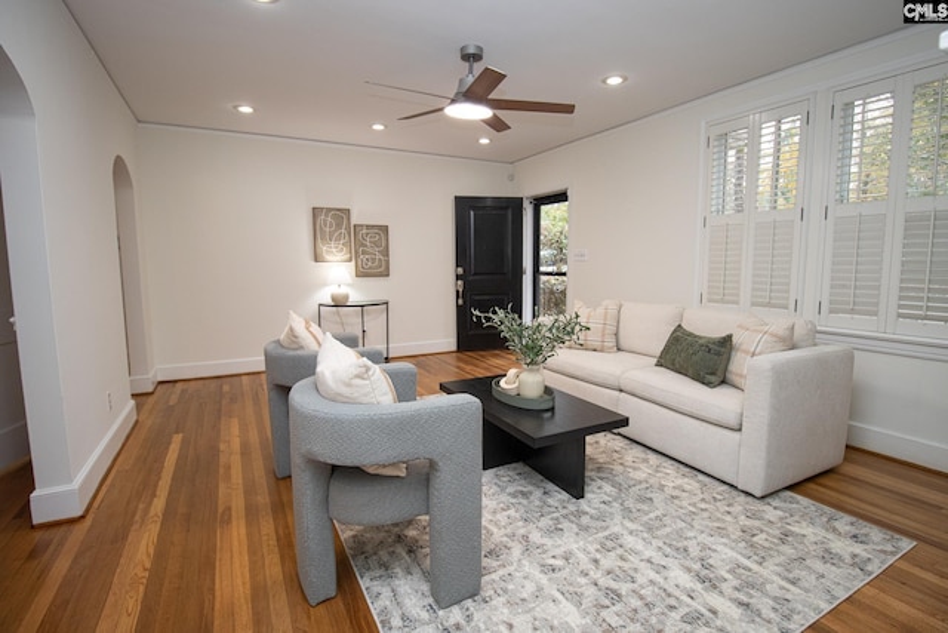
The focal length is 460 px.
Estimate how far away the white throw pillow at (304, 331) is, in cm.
260.5
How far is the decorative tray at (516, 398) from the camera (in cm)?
264.8
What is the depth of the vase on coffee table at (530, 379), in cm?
266.8
